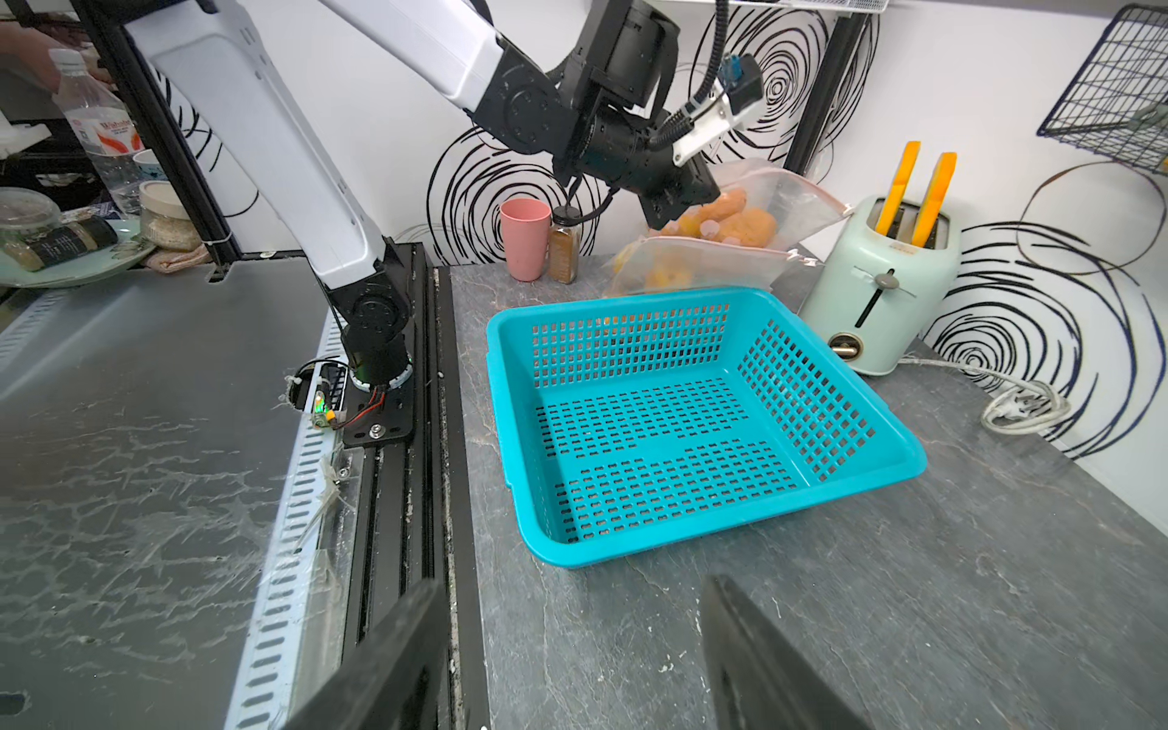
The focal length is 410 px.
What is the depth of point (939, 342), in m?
0.622
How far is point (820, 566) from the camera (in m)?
0.381
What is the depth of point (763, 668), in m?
0.068
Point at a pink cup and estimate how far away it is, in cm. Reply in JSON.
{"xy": [525, 224], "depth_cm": 60.5}
